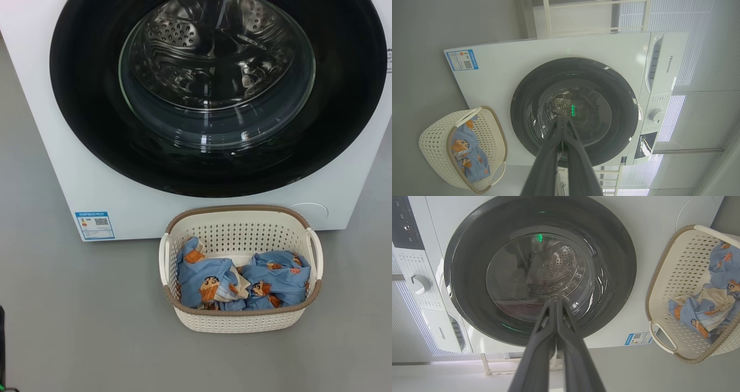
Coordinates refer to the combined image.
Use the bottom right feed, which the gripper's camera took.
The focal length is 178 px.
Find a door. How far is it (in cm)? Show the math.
Pixel: (463, 265)
Edge pixels: (449, 277), (635, 251)
Span in the image = √((635 - 449)² + (277 - 251)²) = 188 px
Actual span ≈ 44.3 cm
Distance from the camera = focal length · actual span / span in the image = 178 · 44.3 / 188 = 41.9 cm
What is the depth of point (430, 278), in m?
0.475
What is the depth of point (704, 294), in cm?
42.7
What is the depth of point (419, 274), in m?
0.467
